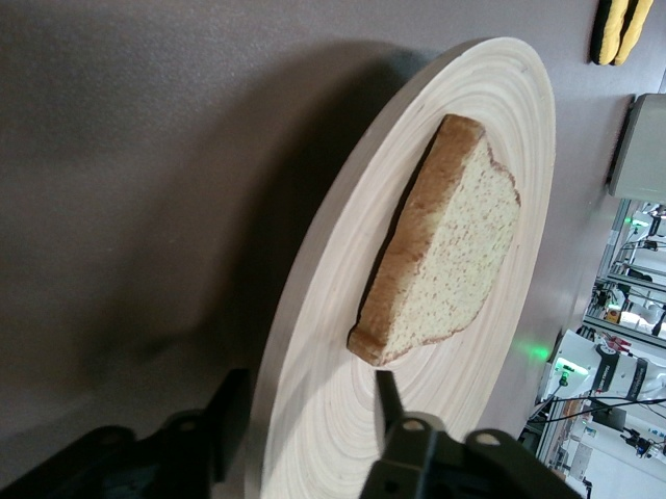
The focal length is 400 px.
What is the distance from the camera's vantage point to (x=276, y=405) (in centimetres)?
11.7

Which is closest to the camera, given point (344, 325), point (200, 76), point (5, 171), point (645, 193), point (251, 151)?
point (5, 171)

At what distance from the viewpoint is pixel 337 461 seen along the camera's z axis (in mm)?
205

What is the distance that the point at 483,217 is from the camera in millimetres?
224

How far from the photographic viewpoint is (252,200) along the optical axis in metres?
0.150

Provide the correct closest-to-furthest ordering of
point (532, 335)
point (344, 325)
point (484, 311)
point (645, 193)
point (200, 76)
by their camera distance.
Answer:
point (200, 76), point (344, 325), point (484, 311), point (532, 335), point (645, 193)

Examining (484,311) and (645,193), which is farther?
(645,193)

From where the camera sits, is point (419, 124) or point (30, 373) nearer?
point (30, 373)

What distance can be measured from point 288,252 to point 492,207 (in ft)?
0.414

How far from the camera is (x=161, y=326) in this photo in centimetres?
13.5

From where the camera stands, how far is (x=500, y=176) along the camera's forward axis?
0.217 metres

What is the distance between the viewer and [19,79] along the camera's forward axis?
9.0 cm

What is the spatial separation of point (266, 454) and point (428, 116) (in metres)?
0.134

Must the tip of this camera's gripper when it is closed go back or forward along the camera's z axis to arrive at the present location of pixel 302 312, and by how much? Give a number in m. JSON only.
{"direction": "back", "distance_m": 0.048}

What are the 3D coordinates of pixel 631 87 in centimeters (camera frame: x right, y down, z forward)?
(65.1, -36.8, 88.4)

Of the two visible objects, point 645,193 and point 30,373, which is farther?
point 645,193

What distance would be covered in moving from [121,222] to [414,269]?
0.393ft

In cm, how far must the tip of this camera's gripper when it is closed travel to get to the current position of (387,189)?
9.4

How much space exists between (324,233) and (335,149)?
0.247ft

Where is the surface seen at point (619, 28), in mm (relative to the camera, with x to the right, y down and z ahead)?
(351, -279, 496)

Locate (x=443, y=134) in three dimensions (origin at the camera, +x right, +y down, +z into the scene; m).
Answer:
(0.047, -0.052, 0.175)

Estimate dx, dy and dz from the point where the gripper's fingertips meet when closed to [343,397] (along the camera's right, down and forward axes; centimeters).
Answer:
(1.4, 1.2, 4.2)

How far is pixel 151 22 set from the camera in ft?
0.351

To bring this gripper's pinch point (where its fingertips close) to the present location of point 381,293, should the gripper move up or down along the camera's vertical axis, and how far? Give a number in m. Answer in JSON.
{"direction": "up", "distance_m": 0.044}

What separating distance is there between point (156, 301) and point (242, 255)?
3.6 centimetres

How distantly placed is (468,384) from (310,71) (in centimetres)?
27.8

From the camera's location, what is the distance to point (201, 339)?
149 mm
